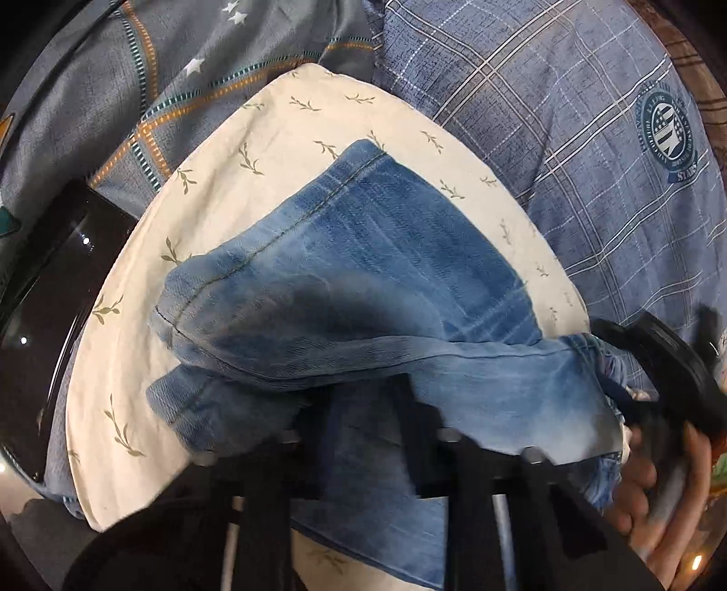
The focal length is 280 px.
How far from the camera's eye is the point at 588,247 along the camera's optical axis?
0.239 m

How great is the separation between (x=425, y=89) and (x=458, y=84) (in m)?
0.036

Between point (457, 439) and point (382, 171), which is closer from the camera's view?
point (457, 439)

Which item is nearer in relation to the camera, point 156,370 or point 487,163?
point 156,370

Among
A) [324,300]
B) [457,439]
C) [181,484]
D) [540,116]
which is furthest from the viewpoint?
[540,116]

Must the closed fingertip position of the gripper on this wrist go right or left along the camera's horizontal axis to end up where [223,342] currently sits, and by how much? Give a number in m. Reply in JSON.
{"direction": "left", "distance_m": 0.050}

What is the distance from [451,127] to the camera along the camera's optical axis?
23.0 centimetres

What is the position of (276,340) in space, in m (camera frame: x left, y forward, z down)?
(0.032, 0.101, 0.012)

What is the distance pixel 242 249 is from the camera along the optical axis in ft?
0.344

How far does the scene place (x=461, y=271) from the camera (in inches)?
5.84

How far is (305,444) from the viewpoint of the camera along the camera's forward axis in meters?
0.075

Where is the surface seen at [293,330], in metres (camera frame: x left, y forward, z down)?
(0.026, 0.104, 0.009)

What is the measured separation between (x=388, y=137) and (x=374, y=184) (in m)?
0.066

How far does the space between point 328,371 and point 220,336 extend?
42mm

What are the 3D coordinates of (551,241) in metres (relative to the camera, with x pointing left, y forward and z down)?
(-0.206, 0.252, -0.072)

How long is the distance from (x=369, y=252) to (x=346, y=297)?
2.5 centimetres

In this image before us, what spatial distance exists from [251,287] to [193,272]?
25 mm

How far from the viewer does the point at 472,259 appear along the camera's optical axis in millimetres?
152

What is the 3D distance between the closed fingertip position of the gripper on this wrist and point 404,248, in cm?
6.6

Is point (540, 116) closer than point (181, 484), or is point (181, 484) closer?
point (181, 484)

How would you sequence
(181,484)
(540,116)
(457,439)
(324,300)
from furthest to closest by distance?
(540,116) → (324,300) → (457,439) → (181,484)

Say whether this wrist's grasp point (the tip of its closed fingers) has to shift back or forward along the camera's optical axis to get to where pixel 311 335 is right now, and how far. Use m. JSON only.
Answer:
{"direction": "back", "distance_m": 0.025}

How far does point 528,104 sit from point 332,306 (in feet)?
0.961

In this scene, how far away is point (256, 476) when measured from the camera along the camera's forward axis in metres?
0.060

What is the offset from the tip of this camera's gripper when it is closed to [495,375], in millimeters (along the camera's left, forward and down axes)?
(-75, 12, 4)

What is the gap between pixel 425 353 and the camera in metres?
0.118

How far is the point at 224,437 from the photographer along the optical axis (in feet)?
0.275
